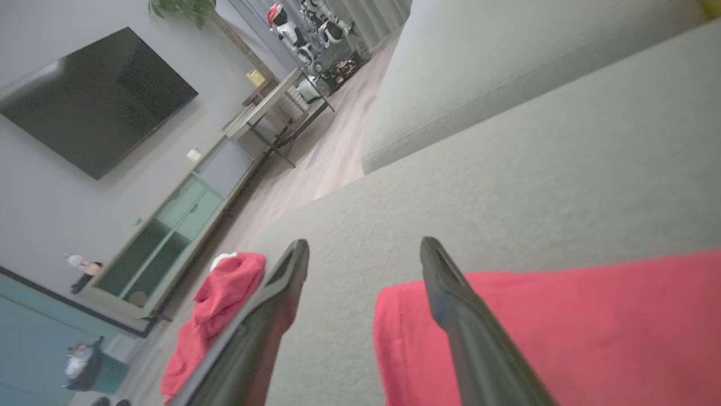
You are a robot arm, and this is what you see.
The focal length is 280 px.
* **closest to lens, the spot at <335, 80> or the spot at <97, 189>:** the spot at <97, 189>
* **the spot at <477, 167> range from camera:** 27 centimetres
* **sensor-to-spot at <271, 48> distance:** 346 centimetres
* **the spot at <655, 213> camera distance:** 15 centimetres
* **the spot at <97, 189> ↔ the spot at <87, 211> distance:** 17 centimetres
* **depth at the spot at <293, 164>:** 218 centimetres
